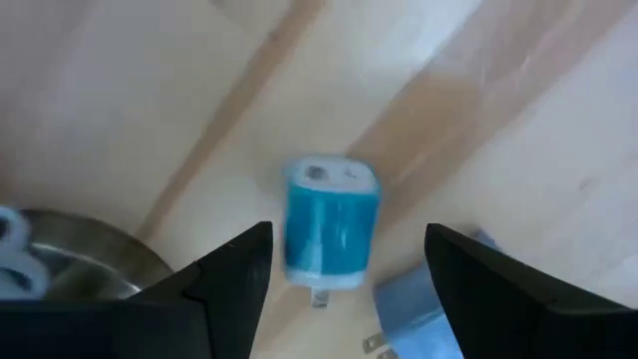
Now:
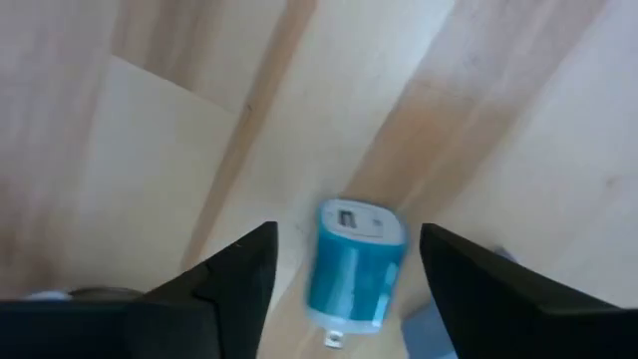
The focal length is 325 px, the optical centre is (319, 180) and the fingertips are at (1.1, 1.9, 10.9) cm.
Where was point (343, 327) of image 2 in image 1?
[321, 283]
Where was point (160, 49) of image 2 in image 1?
out of view
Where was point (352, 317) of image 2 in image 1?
[328, 272]
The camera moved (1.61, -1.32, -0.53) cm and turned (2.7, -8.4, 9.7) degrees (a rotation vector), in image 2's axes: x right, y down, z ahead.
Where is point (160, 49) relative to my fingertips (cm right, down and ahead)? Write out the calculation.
In image 1: out of view, so can't triangulate
Estimated depth ≈ 9.7 cm
Right of the camera = (x - centre x) · depth / focal length = (160 - 319) · 9.7 / 325 = -4.7 cm
Down from the camera = (y - centre y) · depth / focal length = (49 - 180) · 9.7 / 325 = -3.9 cm
From the fingertips = (right, down, depth) - fingertips = (-4.7, -3.9, 9.7) - (1.1, 1.9, 10.9) = (-5.8, -5.8, -1.2) cm
Would closing now pinch that exact spot? no
